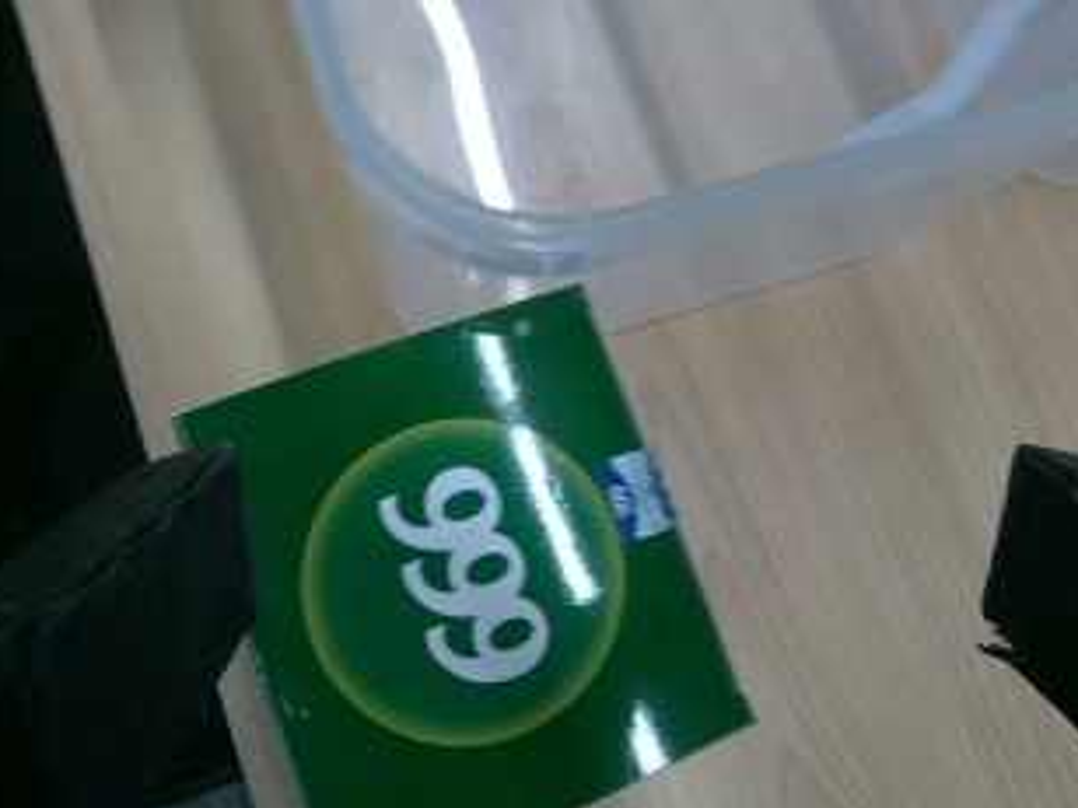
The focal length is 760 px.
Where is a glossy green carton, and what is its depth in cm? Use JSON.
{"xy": [491, 655], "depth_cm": 12.5}
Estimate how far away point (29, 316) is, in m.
0.241
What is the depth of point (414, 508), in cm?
12.7
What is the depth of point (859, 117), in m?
0.248
